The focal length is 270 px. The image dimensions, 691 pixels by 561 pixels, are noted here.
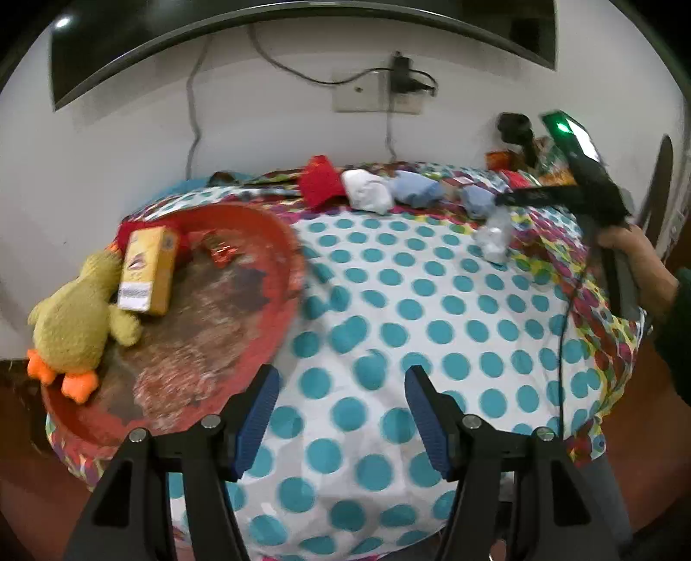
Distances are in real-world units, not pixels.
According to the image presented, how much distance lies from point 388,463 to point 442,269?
0.649 feet

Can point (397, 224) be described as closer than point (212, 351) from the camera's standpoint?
No

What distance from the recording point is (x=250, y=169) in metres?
0.441

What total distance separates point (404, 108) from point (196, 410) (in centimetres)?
54.7

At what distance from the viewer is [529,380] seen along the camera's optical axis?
171mm

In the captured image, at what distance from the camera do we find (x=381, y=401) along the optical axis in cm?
16.7

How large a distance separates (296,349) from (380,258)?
13.7cm

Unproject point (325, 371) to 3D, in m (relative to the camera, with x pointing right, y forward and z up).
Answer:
(-0.011, 0.187, -0.053)

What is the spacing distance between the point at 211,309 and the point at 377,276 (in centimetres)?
16.4

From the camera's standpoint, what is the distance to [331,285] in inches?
9.29

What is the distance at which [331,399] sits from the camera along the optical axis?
172mm

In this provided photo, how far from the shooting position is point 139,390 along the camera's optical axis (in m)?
0.168

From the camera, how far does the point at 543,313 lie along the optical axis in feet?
0.712

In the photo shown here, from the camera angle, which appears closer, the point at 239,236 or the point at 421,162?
the point at 239,236

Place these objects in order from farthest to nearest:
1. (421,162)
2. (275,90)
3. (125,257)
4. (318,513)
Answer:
(421,162) → (275,90) → (125,257) → (318,513)

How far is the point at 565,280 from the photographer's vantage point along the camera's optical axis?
0.830ft

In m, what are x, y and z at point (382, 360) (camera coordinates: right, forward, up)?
(0.031, 0.193, -0.047)
